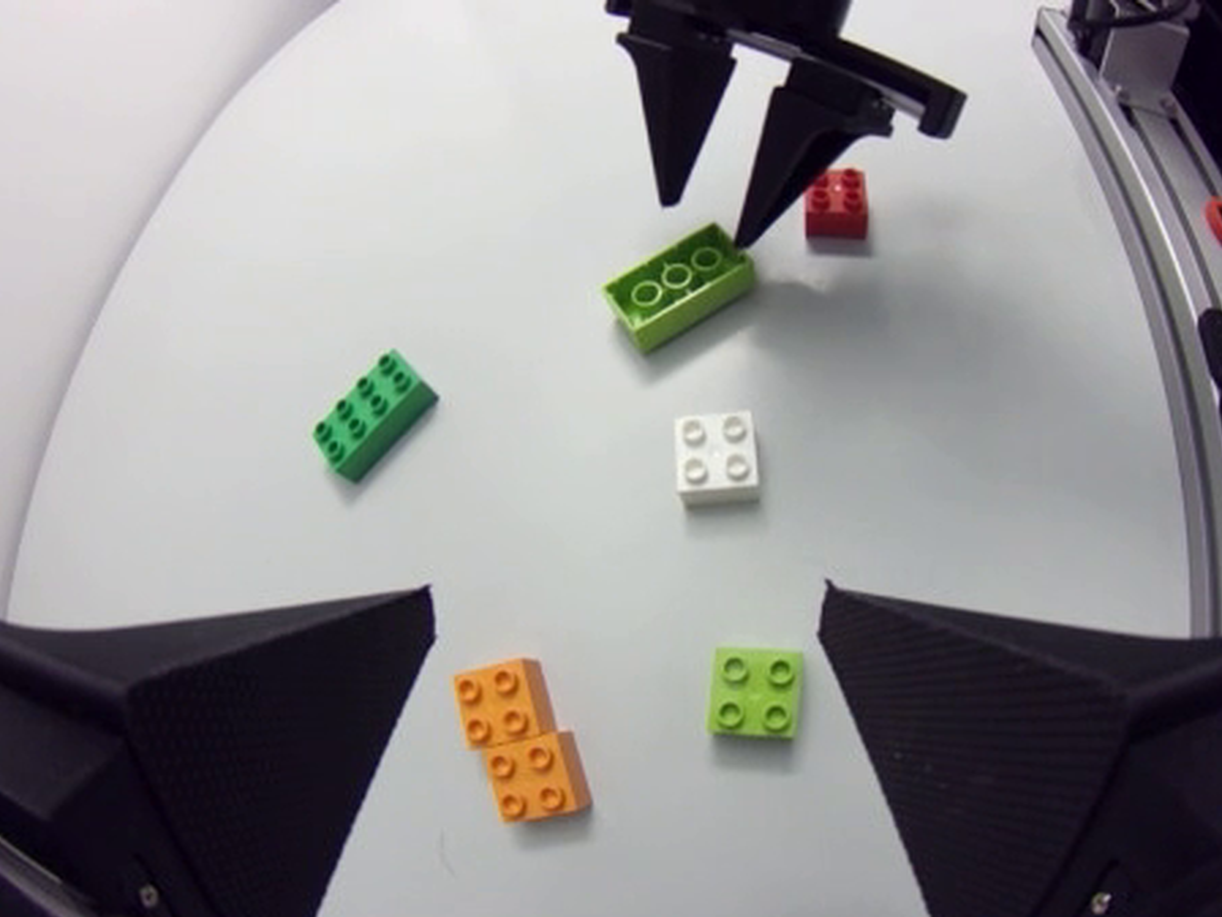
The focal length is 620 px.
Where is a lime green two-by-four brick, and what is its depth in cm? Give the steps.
Pixel: (695, 273)
Edges: (622, 321), (739, 251)
Apparent size = sqrt((739 - 622)**2 + (321 - 251)**2) = 136 px
Physical size ~ 6.3 cm
Distance = focal length * physical size / apparent size = 620 * 6.3 / 136 = 28.7 cm
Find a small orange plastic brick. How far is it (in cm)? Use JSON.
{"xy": [502, 692], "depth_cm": 21.7}
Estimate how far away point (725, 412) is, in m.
0.26
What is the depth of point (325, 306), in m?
0.36
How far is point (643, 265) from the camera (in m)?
0.27
